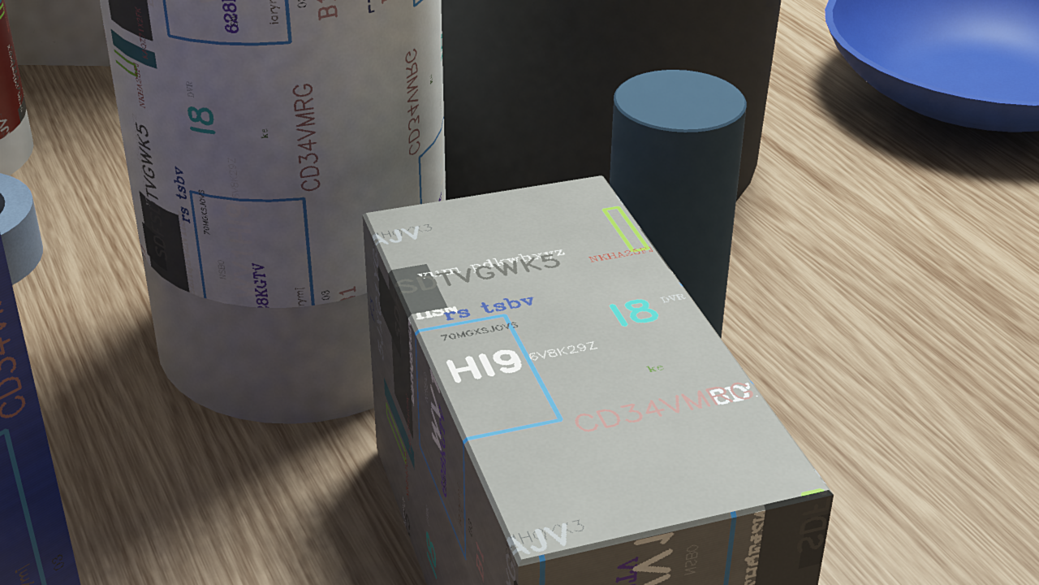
Prompt: Nearer to camera: the box located at x=571, y=405, or the spot at x=303, y=475? Answer in a sentence.
Response: That's the box located at x=571, y=405.

Prompt: How far away from the viewer does the spot at x=670, y=380 sit? Answer in a sentence.
Response: It's 12.1 in away.

Prompt: how far away is the spot at x=252, y=376 from the camera in this shot
Tell me briefly.
Response: Roughly 16.0 in.

Prompt: how far is the spot at x=670, y=380 from the box located at x=571, y=405 in real life
Tell me briefly.
Response: 0.9 in or so.

Prompt: Next: the spot at x=519, y=329 or the spot at x=234, y=184, which is closer to the camera? Answer in a sentence.
Response: That's the spot at x=519, y=329.

